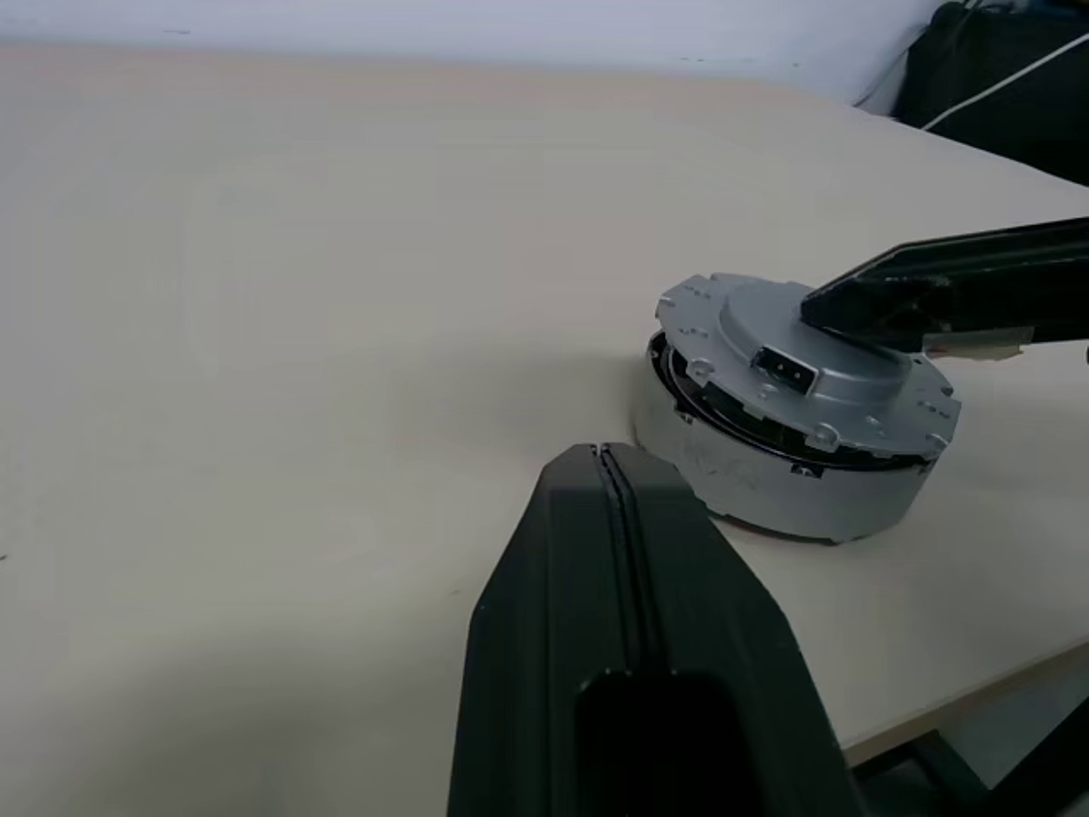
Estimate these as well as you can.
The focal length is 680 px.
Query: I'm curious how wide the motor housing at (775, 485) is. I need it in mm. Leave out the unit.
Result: 79
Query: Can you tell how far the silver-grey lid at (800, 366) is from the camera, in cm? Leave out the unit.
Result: 17.6
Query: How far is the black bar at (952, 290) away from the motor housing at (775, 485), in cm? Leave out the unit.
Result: 6.5
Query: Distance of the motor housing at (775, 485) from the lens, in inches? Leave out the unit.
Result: 7.0
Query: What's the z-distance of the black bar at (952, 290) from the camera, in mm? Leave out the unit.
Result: 164
